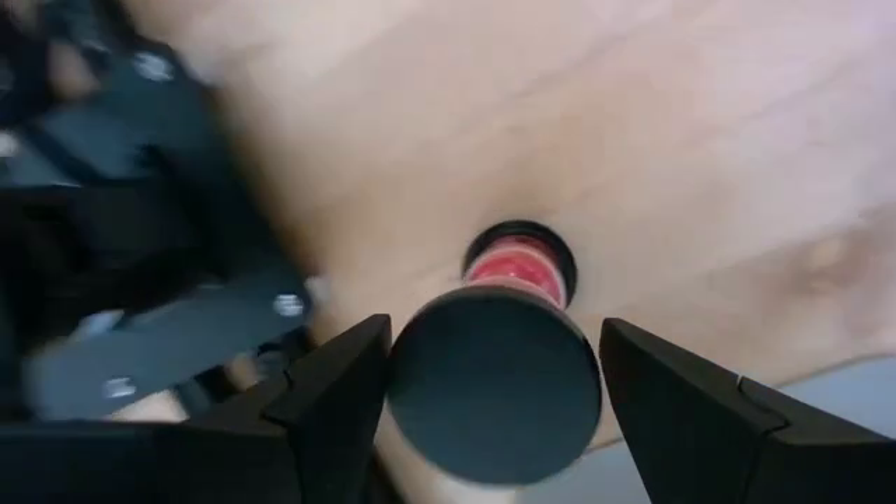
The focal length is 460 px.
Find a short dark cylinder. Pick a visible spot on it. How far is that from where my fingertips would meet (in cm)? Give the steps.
Where the fingertips would meet: at (494, 336), depth: about 11.0 cm
Short dark cylinder: at (493, 378), depth: about 9.8 cm
Forward = object depth - fingertip depth = 9.8 - 11.0 = -1.2 cm
Right of the fingertips: about -0.1 cm
Down from the fingertips: about 0.7 cm
Total distance = sqrt(forward^2 + right^2 + down^2) = sqrt((-1.2)^2 + (-0.1)^2 + 0.7^2) = 1.4 cm
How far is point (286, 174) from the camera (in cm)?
20.0
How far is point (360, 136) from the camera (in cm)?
18.9
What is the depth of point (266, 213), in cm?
18.8
